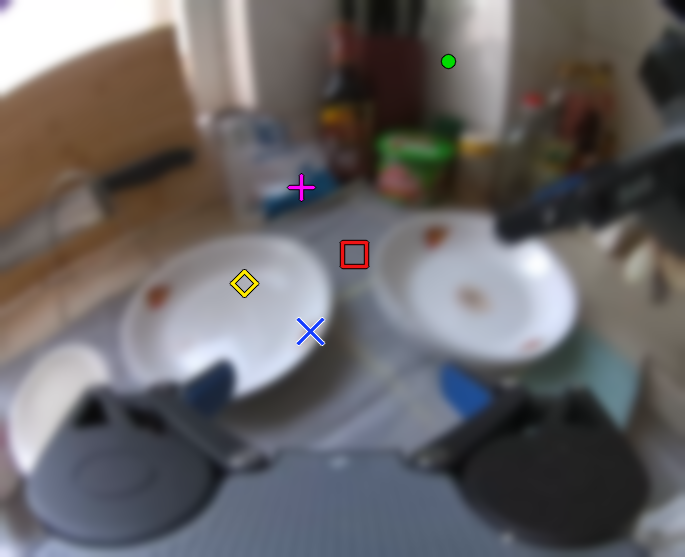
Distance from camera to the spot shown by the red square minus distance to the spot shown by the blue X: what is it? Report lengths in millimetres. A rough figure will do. 101 mm
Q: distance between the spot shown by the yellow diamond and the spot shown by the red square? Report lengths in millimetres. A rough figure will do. 117 mm
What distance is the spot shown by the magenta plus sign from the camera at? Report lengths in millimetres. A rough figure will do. 389 mm
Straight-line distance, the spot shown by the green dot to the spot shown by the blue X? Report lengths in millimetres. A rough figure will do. 446 mm
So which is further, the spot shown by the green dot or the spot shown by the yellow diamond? The spot shown by the green dot
